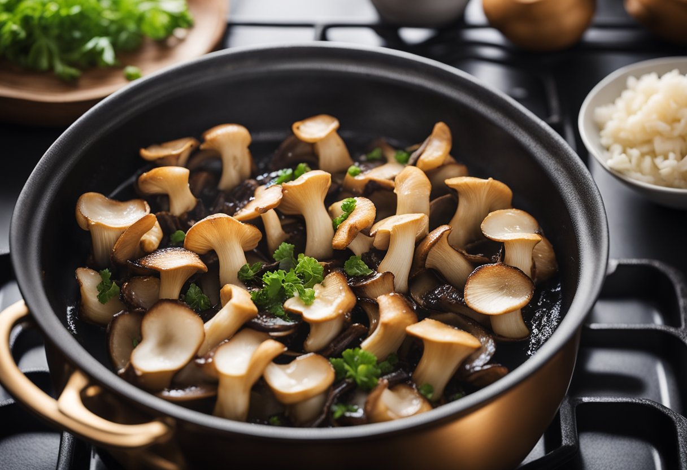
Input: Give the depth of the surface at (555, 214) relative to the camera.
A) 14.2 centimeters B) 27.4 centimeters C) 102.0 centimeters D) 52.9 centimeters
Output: D) 52.9 centimeters
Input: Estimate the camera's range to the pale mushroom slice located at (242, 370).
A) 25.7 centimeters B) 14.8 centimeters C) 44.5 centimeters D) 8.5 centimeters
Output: C) 44.5 centimeters
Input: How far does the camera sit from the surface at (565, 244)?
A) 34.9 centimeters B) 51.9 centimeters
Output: B) 51.9 centimeters
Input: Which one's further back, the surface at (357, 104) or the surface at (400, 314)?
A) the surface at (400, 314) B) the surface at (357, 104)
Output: B) the surface at (357, 104)
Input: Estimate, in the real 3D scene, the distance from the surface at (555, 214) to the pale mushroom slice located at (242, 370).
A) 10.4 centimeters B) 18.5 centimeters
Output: B) 18.5 centimeters
